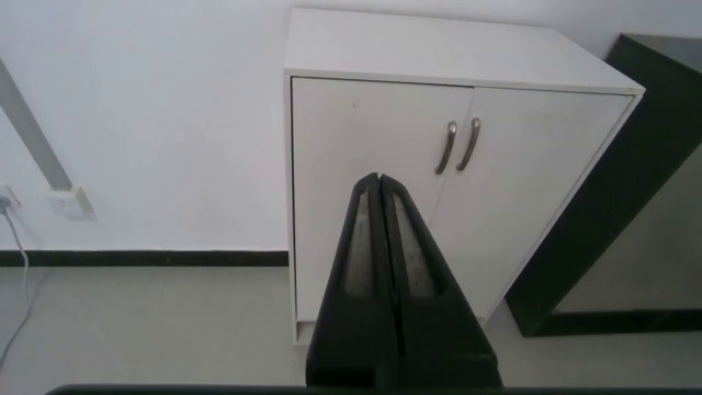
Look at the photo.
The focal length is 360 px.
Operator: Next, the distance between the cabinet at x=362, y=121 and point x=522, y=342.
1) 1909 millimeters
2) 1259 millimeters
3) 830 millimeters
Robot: 3
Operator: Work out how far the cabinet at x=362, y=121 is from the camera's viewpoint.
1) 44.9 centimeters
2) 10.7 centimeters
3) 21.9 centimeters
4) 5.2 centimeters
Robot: 1
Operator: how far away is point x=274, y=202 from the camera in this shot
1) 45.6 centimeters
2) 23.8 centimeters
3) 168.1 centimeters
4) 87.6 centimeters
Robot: 4
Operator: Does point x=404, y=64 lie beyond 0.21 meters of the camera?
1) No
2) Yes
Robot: 2
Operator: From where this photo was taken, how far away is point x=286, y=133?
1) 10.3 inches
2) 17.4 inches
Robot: 2
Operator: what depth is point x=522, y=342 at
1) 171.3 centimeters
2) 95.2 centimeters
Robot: 2
